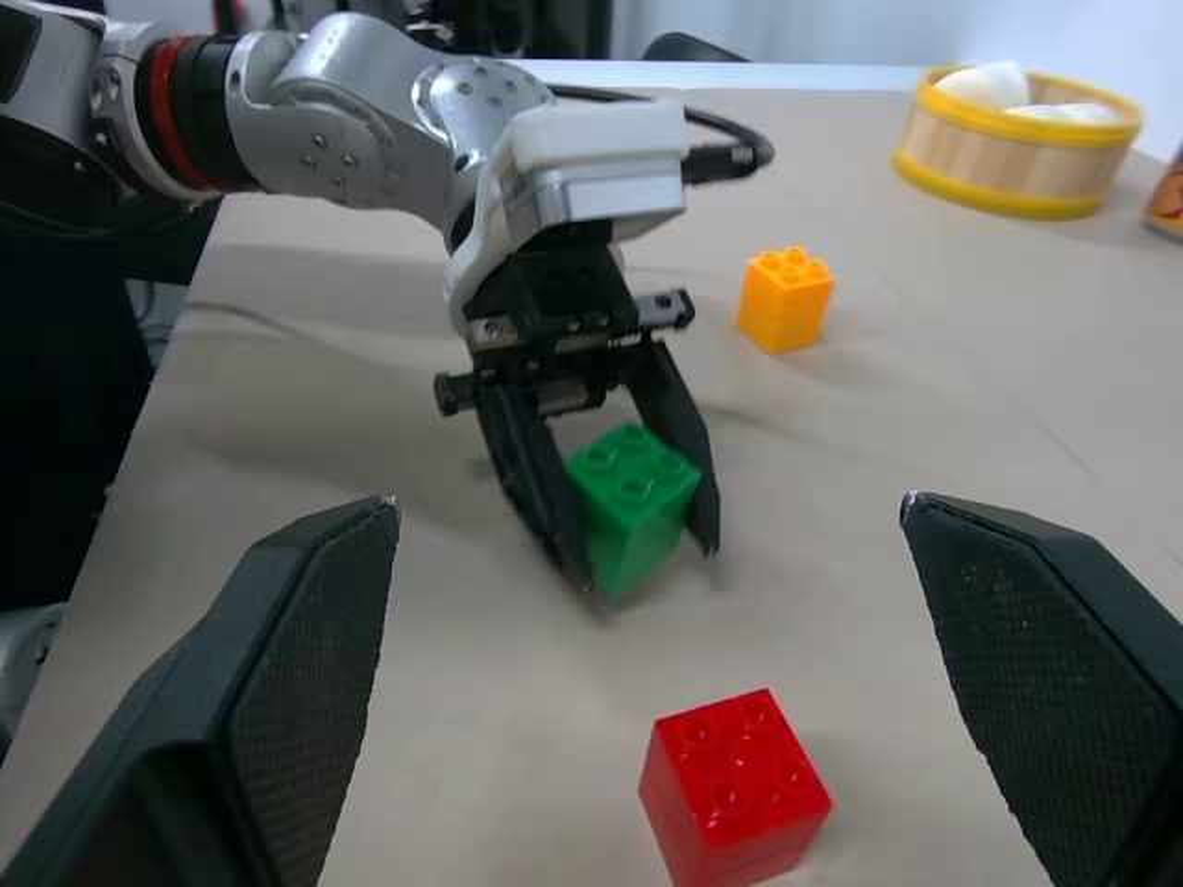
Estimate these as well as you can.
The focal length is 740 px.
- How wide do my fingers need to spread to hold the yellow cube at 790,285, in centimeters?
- It measures about 4.1 cm.
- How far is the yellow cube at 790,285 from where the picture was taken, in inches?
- Estimated at 13.8 in.
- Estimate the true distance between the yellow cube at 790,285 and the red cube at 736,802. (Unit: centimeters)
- 25.0 cm or so.
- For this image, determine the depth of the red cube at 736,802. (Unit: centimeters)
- Close to 16.5 cm.
